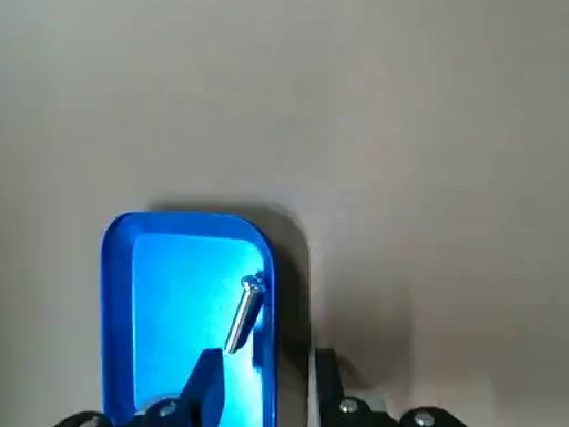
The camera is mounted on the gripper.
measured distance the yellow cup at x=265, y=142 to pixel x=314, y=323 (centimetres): Not found
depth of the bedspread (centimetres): Not in frame
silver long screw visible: Yes
